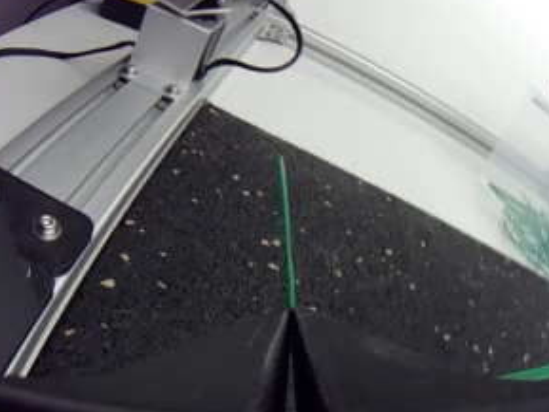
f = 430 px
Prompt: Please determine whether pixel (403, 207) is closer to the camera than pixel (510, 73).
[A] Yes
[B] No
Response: A

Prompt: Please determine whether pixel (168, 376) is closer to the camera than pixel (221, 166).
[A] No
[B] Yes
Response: B

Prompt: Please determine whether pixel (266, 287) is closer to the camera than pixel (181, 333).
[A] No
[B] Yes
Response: A

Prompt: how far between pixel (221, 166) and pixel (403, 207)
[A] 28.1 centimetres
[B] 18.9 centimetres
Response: B

